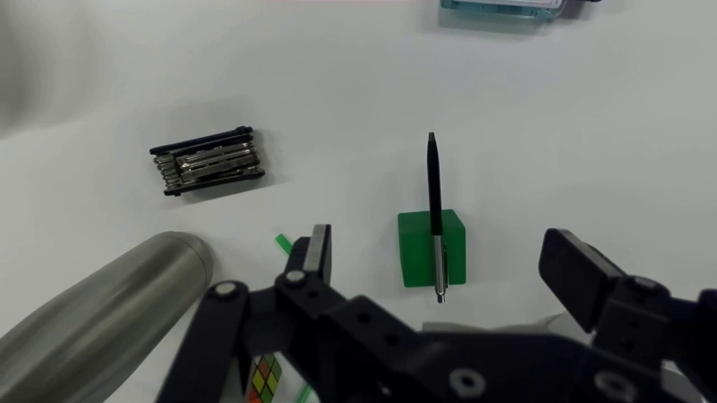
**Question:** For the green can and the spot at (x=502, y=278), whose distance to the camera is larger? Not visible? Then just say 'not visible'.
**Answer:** not visible

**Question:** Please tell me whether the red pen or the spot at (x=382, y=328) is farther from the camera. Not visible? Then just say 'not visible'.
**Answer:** not visible

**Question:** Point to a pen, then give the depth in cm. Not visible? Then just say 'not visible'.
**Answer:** (x=434, y=191), 29 cm

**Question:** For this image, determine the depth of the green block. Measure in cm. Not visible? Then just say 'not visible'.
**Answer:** 31 cm

